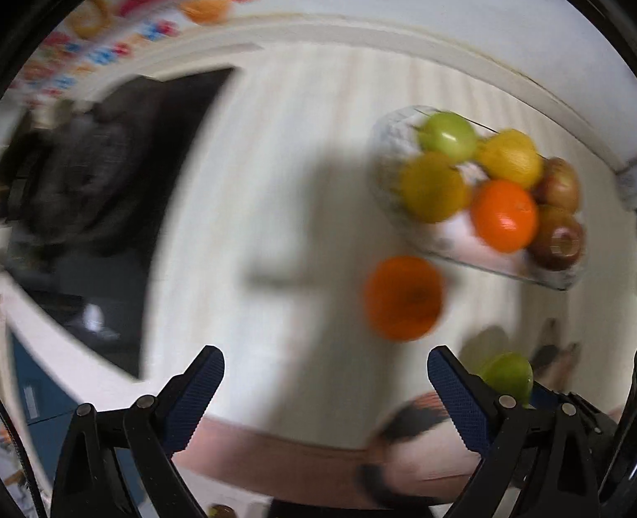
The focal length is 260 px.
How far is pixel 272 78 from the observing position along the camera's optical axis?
0.815 feet

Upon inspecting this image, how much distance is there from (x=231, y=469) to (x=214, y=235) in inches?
9.11

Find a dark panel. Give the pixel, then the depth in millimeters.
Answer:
(177,137), 236 millimeters

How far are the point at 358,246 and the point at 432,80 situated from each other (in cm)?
24.9

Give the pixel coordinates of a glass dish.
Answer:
(388, 137)

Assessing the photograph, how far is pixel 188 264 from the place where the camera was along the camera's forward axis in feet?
0.697

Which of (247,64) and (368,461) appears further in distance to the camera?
(247,64)

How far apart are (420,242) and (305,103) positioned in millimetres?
188

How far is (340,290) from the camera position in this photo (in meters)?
0.204

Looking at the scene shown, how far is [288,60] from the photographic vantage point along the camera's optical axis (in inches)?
10.00

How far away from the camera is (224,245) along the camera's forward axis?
21.4 centimetres

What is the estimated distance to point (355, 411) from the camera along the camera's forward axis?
186mm

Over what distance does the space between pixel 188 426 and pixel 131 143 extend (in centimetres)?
33.2

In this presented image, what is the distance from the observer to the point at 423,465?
0.170 metres

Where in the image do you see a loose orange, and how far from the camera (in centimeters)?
(402, 299), 15.4 centimeters

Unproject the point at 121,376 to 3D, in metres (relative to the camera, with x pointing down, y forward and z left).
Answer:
(0.124, 0.194, 0.218)

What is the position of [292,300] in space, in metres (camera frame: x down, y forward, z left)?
(0.034, 0.204, 0.021)

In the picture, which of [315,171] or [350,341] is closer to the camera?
[350,341]

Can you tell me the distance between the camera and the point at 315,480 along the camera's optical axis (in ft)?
0.567

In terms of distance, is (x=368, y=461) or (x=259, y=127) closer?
(x=368, y=461)
